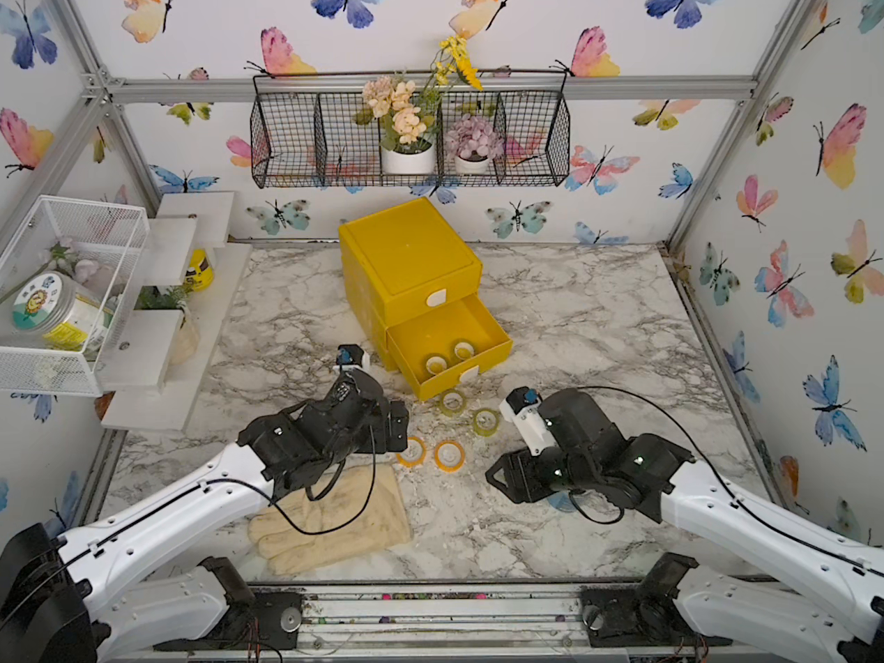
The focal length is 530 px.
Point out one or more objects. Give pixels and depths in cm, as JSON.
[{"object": "purple flowers small pot", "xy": [472, 140], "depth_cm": 88.7}, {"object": "peach flowers white pot", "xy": [402, 111], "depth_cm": 81.9}, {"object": "yellow toy figure", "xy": [202, 275], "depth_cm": 109.5}, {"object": "clear acrylic box", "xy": [51, 316], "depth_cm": 63.3}, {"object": "green lid jar", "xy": [48, 299], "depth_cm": 64.3}, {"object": "small green plant", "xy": [148, 298], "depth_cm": 97.5}]
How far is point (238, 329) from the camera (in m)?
1.088
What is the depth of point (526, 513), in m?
0.853
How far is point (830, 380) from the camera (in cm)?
81.8
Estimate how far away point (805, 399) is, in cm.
86.8
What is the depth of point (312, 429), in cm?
60.2
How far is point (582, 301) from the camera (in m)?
1.135
